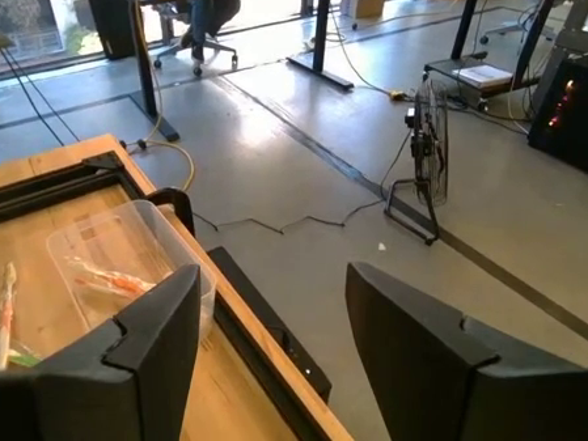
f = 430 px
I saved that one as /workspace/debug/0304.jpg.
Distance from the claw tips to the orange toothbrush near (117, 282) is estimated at 44.6 cm.
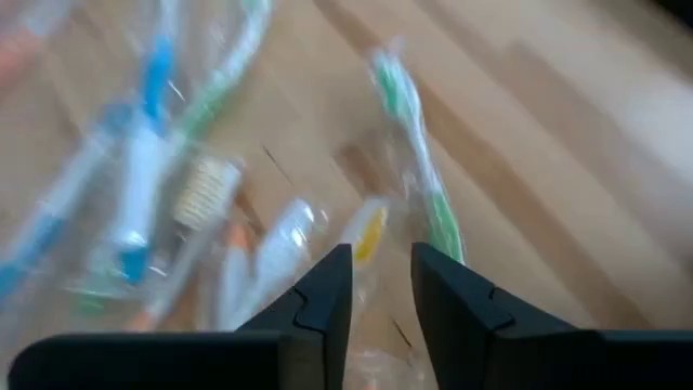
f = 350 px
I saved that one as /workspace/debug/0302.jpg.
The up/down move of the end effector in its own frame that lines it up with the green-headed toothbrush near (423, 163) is 1.3 cm up.
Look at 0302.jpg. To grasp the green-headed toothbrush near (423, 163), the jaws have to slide right.
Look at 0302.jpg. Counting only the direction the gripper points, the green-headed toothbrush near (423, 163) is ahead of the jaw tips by 5.8 cm.
